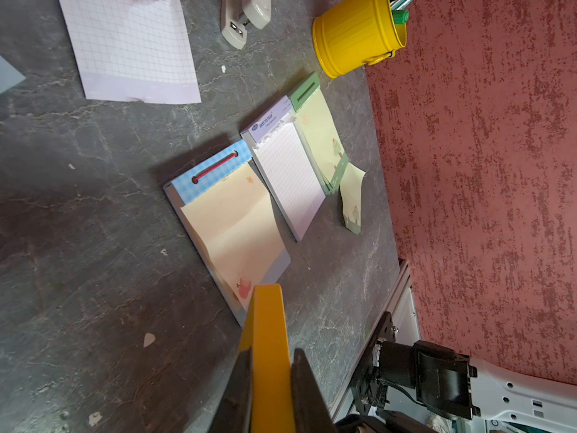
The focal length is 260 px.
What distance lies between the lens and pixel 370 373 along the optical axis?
45.7 cm

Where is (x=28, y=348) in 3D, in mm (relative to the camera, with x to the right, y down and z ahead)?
(-142, 67, 132)

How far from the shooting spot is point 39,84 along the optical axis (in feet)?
0.47

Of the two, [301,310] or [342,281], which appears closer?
[301,310]

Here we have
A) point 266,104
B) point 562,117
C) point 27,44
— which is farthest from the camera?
point 562,117

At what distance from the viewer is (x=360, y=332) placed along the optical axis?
469 mm

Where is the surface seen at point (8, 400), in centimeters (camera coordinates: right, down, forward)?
(-14.5, 8.9, 12.4)

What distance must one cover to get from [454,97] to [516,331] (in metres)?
0.53

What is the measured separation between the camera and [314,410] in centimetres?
6.5

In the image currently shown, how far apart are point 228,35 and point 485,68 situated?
0.55 metres

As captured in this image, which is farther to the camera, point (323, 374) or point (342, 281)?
point (342, 281)

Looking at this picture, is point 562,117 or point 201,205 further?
point 562,117

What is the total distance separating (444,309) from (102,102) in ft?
2.73

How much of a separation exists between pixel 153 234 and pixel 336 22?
39.2 centimetres

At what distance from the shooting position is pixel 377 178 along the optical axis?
0.61 meters

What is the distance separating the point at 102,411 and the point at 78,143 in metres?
0.16

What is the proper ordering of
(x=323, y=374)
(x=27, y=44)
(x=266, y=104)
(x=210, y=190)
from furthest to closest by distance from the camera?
(x=323, y=374), (x=266, y=104), (x=210, y=190), (x=27, y=44)

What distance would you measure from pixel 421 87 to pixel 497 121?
164 mm

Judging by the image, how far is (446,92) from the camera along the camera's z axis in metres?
0.59

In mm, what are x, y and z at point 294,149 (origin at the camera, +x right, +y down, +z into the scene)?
(6, -81, 338)

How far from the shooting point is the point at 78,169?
0.16 m

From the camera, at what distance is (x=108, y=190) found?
169 millimetres

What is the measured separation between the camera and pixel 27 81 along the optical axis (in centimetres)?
14.0
